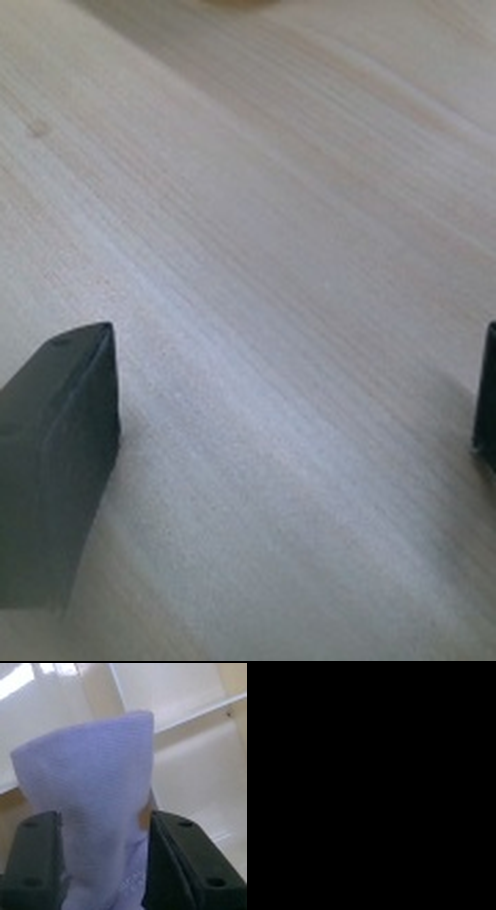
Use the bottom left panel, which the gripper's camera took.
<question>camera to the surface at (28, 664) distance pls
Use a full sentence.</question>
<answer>The surface at (28, 664) has a depth from the camera of 7.3 in.</answer>
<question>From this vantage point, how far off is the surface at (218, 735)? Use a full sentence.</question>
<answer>The distance between the lens and the surface at (218, 735) is 8.1 in.</answer>
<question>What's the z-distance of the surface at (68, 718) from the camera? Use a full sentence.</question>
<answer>Seen from the camera, the surface at (68, 718) lies at a depth of 7.5 in.</answer>
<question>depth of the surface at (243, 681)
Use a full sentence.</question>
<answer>The distance between the lens and the surface at (243, 681) is 7.5 in.</answer>
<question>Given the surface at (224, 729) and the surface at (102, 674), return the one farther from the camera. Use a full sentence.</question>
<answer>Of the surface at (224, 729) and the surface at (102, 674), the one with the larger depth is the surface at (224, 729).</answer>
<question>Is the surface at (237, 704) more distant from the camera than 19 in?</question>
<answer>no</answer>
